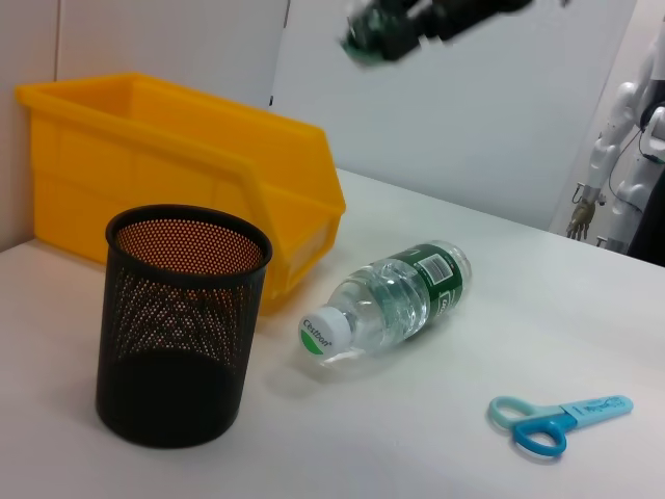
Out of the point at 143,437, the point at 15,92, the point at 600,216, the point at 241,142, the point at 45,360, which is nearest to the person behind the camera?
the point at 143,437

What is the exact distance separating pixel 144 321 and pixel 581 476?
27.0 centimetres

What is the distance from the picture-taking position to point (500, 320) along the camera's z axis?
21.58 inches

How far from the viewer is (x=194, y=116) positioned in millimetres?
552

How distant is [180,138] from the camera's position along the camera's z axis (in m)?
0.42

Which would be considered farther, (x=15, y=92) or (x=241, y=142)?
(x=241, y=142)

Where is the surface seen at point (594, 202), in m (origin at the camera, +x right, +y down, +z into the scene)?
(0.998, -0.186, 2.366)

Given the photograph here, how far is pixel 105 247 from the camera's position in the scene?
1.572ft

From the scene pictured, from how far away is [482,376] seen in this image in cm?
45.9

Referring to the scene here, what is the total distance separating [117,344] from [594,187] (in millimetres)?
2328

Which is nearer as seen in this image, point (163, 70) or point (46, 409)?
point (46, 409)

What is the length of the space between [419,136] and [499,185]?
0.402 ft

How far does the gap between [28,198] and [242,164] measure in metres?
0.19

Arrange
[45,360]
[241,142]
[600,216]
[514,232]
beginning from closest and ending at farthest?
1. [45,360]
2. [241,142]
3. [514,232]
4. [600,216]

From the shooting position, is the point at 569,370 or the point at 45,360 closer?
the point at 45,360

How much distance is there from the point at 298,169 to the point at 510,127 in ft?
1.24

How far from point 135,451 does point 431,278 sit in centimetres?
24.0

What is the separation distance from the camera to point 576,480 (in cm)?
37.6

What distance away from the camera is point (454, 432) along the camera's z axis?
392 mm

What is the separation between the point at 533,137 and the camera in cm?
79.8

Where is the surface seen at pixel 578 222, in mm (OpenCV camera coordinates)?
(957, -111, 2417)

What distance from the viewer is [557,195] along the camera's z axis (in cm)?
81.2

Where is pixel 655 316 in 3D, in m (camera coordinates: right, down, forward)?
(0.323, 0.063, 0.626)
